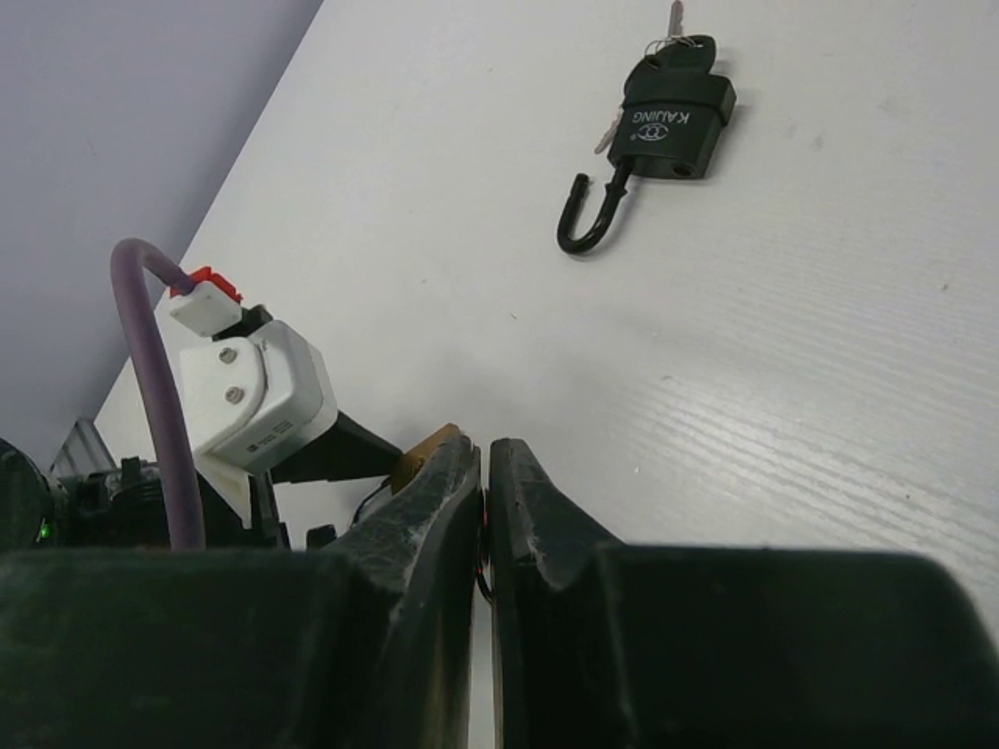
To tow the black lock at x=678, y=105 closer to the centre of the photo, which side of it should the rope be tied to, right or left? -> left
Is the left half of the image free of the black lock? -> yes
